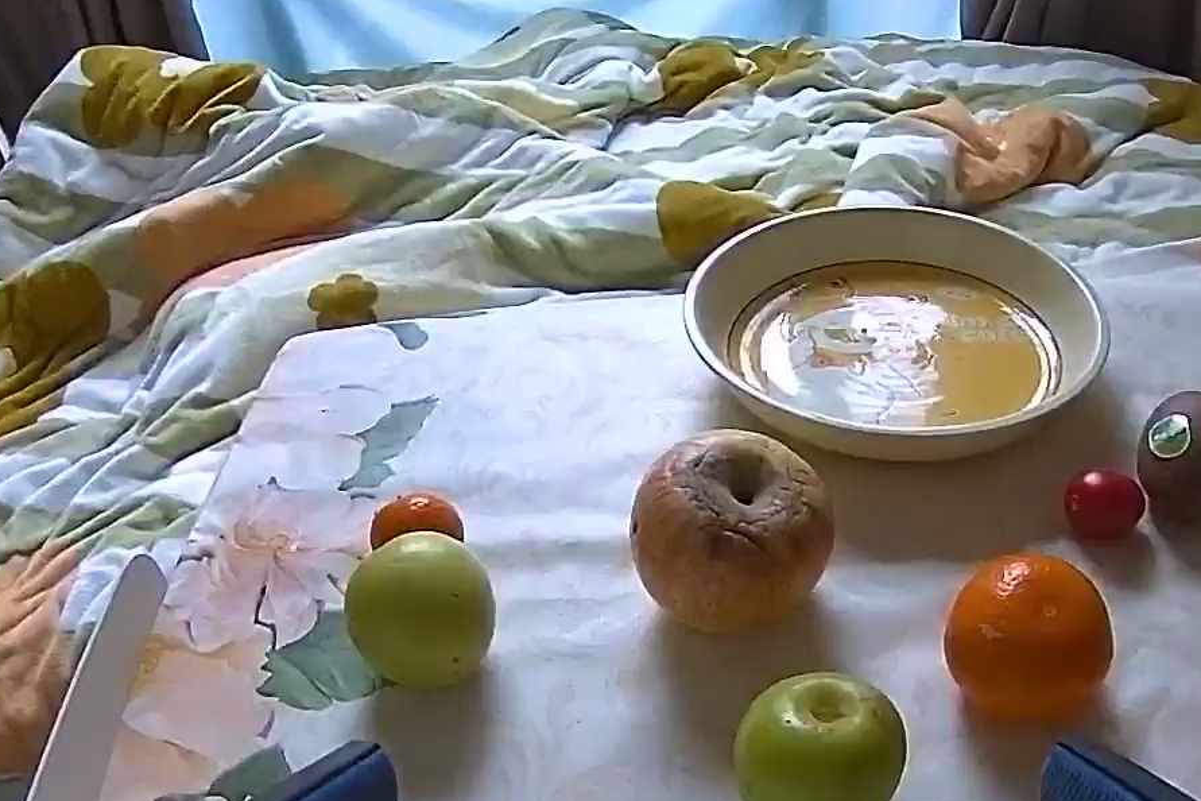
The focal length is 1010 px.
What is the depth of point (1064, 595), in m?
0.306
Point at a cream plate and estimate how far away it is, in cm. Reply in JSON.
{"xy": [863, 329], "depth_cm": 48.1}
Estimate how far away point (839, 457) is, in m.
0.421
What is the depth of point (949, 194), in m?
0.934
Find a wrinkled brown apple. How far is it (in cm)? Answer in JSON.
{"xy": [735, 523], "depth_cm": 32.1}
